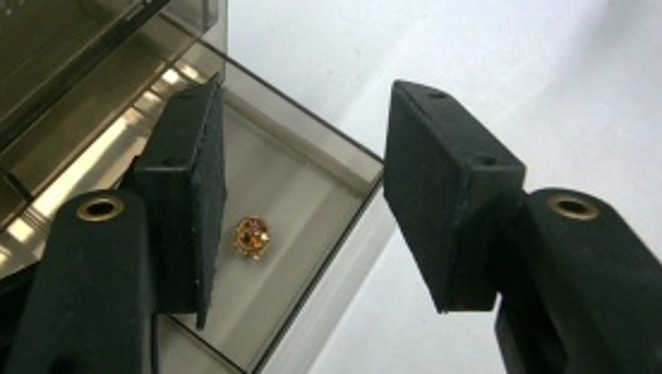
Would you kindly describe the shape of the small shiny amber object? It is roughly round, with a sparkly, uneven surface.
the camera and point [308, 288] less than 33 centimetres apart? Yes.
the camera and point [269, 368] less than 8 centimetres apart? No.
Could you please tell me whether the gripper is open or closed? The gripper is open.
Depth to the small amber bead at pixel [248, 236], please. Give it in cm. Approx. 17.1 centimetres.
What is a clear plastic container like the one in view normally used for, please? Storing or holding small items.
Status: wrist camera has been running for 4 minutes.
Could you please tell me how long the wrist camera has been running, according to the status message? 4 minutes.
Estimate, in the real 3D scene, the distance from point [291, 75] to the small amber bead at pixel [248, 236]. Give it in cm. Approx. 7.1 centimetres.
